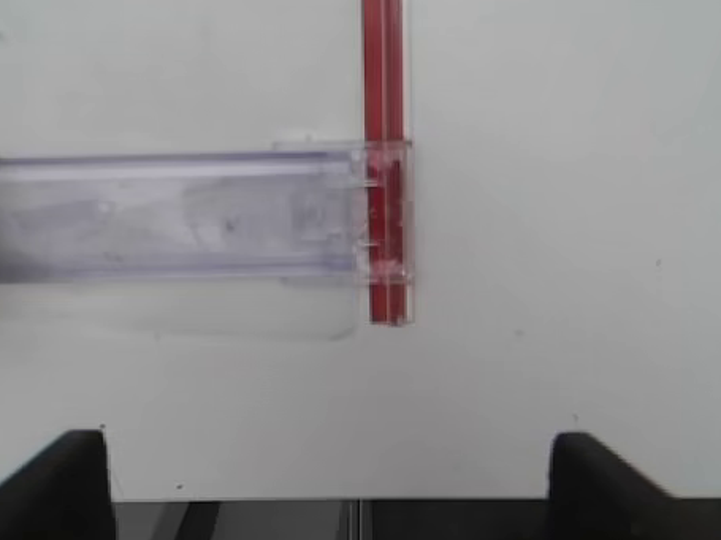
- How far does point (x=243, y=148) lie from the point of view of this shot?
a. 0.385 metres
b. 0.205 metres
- b. 0.205 metres
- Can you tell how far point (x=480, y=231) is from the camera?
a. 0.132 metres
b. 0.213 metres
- b. 0.213 metres
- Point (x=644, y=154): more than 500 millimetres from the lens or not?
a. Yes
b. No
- b. No
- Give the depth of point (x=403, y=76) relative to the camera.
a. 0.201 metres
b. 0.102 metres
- a. 0.201 metres
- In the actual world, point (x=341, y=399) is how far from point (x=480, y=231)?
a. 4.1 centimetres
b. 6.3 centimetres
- b. 6.3 centimetres
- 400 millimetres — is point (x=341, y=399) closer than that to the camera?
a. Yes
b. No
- a. Yes
